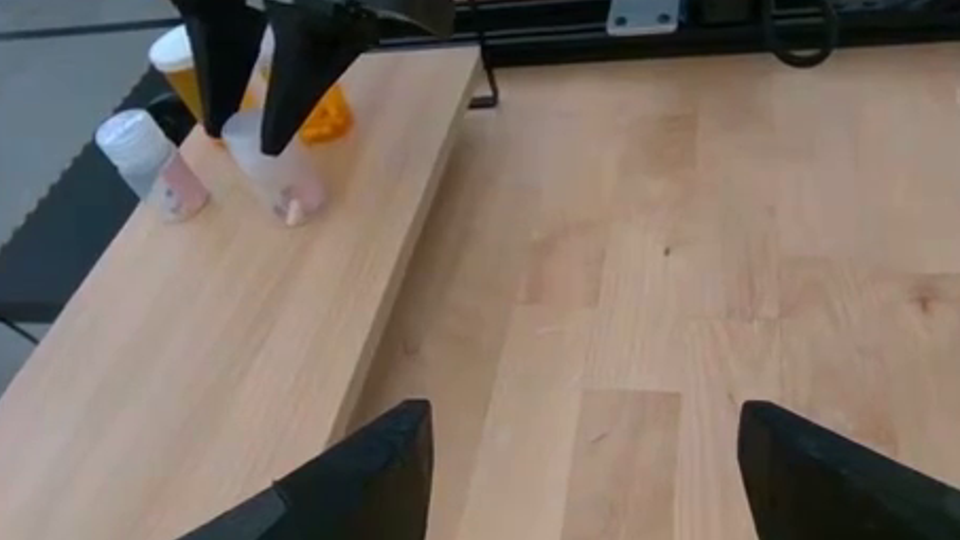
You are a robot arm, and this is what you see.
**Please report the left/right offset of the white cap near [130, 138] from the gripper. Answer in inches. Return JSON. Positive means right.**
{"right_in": -8.8}

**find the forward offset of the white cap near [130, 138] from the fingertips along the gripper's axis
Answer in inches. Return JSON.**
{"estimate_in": 11.3}

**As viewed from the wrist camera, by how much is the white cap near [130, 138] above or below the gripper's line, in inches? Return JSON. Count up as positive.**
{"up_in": 0.9}

